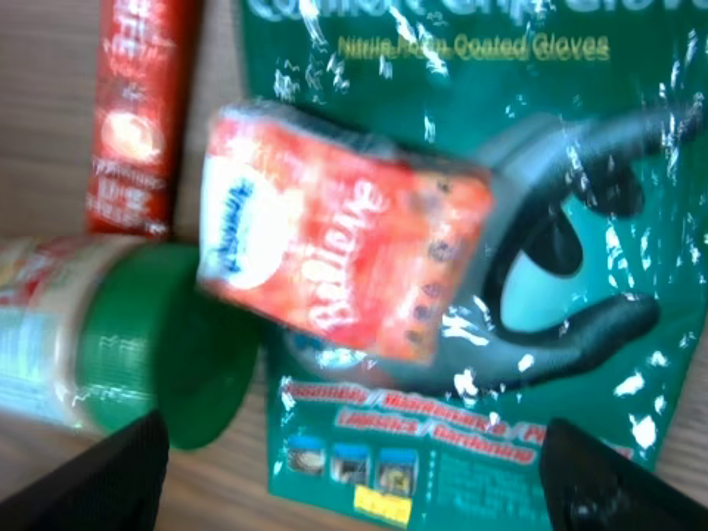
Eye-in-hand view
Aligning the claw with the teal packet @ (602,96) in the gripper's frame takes 5.9 centimetres to the right and 6.0 centimetres up.
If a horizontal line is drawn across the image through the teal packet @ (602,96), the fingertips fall below it.
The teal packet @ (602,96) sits 9.7 centimetres from the gripper's fingertips.
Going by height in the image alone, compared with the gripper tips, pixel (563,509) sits lower.
